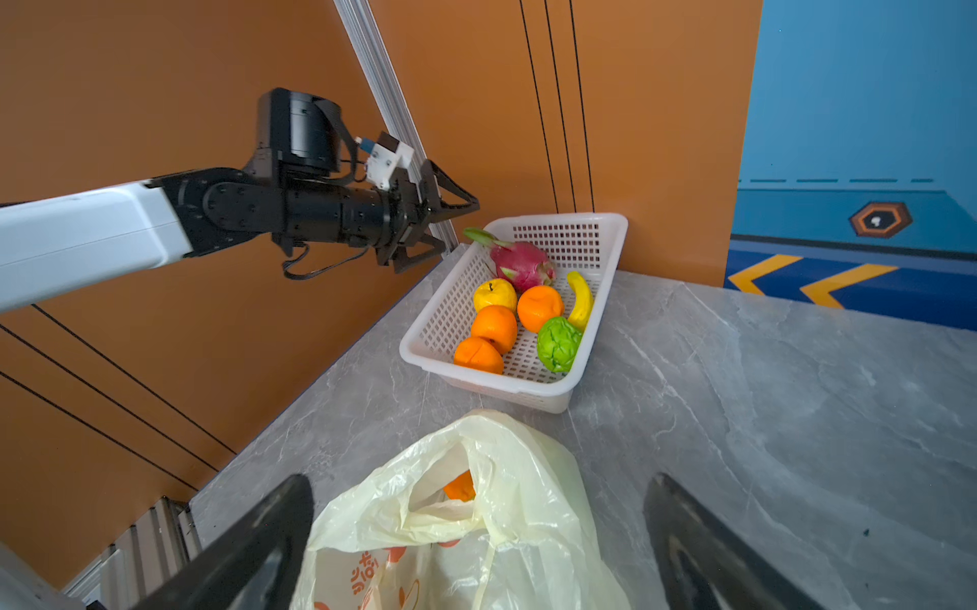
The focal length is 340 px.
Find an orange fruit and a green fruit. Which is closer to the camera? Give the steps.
Orange fruit: pixel (493, 327), depth ≈ 53.6 cm
Green fruit: pixel (557, 339), depth ≈ 46.9 cm
Comparison: 46.9 < 53.6
Closer: green fruit
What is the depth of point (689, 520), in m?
0.077
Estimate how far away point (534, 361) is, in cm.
53.6
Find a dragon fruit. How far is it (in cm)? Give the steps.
Pixel: (524, 265)
Edge pixels: (468, 227), (550, 285)
Span in pixels = √((550 - 468)² + (285 - 227)²) = 100 px
Real span ≈ 18.1 cm
Distance from the camera = focal length × real span / span in pixels = 340 × 18.1 / 100 = 61.5 cm
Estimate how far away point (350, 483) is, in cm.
48.7
